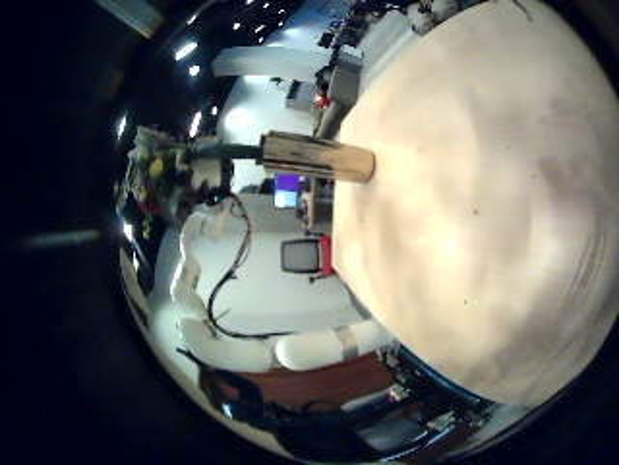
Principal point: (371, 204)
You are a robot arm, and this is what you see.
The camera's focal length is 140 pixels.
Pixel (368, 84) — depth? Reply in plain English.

In camera coordinates, pixel (368, 84) has a depth of 2077 millimeters.

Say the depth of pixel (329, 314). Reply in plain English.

Pixel (329, 314) sits 1721 millimeters from the camera.

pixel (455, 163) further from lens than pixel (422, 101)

no

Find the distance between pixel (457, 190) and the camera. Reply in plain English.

The z-distance from the camera to pixel (457, 190) is 195 millimeters.

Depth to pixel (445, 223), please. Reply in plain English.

Looking through the camera, pixel (445, 223) is about 209 millimeters away.

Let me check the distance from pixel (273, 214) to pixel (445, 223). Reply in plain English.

Pixel (273, 214) and pixel (445, 223) sit about 2582 millimeters from each other.

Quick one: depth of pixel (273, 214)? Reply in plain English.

Pixel (273, 214) has a depth from the camera of 2111 millimeters.

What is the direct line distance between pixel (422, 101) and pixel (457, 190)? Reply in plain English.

A straight line from pixel (422, 101) to pixel (457, 190) would be 205 millimeters long.

